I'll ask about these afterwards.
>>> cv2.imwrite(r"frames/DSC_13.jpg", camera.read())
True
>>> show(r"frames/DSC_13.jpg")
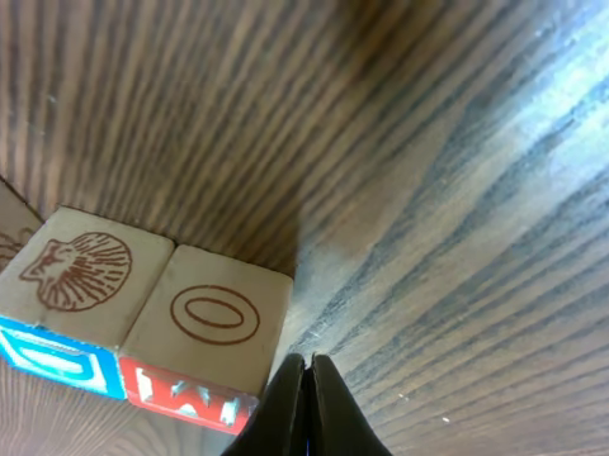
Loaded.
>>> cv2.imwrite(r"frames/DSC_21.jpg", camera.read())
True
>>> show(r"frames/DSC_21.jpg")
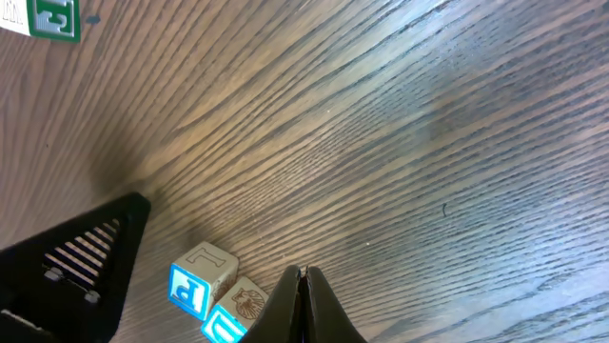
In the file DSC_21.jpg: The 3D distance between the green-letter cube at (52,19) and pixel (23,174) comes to 6.6 inches.
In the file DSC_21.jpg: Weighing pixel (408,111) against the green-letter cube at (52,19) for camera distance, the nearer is pixel (408,111).
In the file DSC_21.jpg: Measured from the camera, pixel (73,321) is 5.6 inches away.
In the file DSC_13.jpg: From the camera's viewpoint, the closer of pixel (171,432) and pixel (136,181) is pixel (136,181).
